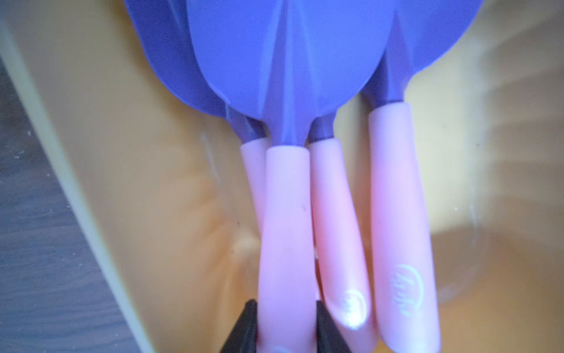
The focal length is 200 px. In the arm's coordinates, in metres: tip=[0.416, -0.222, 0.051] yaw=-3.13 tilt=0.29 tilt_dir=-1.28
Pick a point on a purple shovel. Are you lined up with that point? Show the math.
Purple shovel: at (429, 25)
Going straight down, the gripper lands at: (285, 260)
Gap right in the image ~ 0.060 m
Gap up in the image ~ 0.112 m
Image right, in the arm's axes = (cos(yaw), sin(yaw)) = (cos(-3.13), sin(-3.13)) = (-1.000, -0.012)
Image up, in the arm's axes = (-sin(yaw), cos(yaw)) = (0.012, -1.000)
Move = gap right * image right + gap up * image up = 0.060 * (-1.000, -0.012) + 0.112 * (0.012, -1.000) = (-0.059, -0.113) m
New position = tip + move = (0.416, -0.222) + (-0.059, -0.113) = (0.357, -0.335) m
Distance to move = sqrt((-0.059)**2 + (-0.113)**2) = 0.127 m
Lined up (within 0.02 m)? 0.127 >= 0.02, so no
